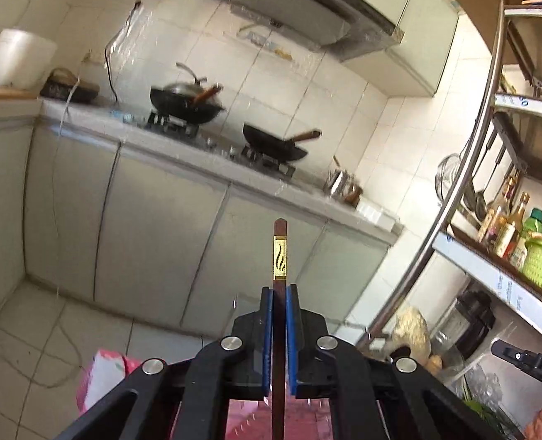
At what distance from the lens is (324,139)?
1.40 meters

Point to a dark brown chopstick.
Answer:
(280, 253)

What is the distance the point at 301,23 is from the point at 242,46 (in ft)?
1.08

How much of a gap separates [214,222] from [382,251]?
0.75 metres

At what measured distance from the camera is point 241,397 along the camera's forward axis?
0.223ft

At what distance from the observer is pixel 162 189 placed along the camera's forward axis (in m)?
0.76

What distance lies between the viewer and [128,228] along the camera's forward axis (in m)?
0.77

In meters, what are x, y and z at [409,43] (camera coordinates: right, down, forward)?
(0.662, -0.866, 0.882)

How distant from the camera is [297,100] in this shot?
128.4 centimetres

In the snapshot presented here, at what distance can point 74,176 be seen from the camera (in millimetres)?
657

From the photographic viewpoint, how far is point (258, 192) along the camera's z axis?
33.21 inches

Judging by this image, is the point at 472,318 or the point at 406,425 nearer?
the point at 406,425

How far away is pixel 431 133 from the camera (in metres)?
1.01

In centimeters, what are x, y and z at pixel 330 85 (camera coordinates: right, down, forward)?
(33.3, -77.0, 128.7)

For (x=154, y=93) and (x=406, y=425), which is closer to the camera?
(x=406, y=425)

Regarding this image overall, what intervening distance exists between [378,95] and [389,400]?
1678 millimetres

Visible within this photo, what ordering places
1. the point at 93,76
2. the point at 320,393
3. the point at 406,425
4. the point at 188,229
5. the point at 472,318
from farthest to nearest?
the point at 93,76
the point at 188,229
the point at 472,318
the point at 320,393
the point at 406,425

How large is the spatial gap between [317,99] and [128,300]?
1365 millimetres
